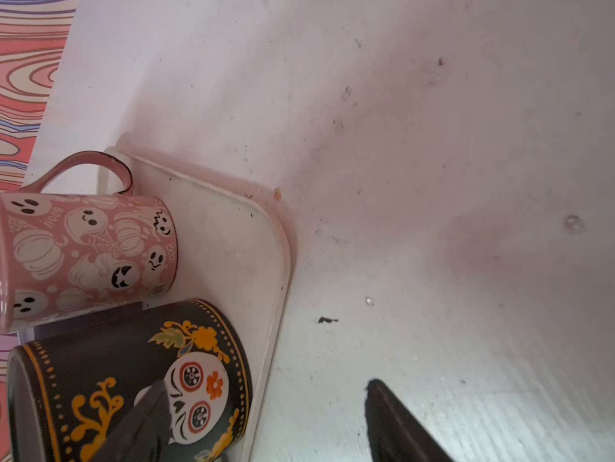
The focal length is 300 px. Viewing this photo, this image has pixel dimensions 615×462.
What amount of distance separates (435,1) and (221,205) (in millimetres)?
153

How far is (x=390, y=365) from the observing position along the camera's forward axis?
0.489ft

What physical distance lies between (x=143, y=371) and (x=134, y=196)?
143 millimetres

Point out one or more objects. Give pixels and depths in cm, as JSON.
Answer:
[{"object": "tray", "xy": [245, 237], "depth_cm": 19.4}, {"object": "pink mug", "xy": [84, 256], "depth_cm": 17.6}]

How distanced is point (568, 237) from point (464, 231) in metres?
0.029

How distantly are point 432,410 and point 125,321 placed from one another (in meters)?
0.168

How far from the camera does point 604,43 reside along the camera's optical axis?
0.108m

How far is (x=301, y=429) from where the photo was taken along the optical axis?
0.587 ft

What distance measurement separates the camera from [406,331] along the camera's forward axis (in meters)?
0.144

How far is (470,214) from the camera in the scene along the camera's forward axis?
0.129 metres

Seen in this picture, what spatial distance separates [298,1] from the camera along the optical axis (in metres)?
0.166

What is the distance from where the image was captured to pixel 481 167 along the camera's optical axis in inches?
4.95

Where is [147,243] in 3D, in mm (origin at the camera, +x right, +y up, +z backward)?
(-124, -9, -214)

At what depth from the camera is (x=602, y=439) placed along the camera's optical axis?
0.113m

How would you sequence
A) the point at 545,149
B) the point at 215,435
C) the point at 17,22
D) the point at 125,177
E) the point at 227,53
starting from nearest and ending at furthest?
the point at 545,149 < the point at 215,435 < the point at 227,53 < the point at 125,177 < the point at 17,22

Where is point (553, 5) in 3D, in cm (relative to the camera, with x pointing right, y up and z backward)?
(8.1, 7.1, -11.3)

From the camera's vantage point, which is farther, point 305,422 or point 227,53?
point 227,53

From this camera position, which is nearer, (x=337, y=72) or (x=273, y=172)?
(x=337, y=72)
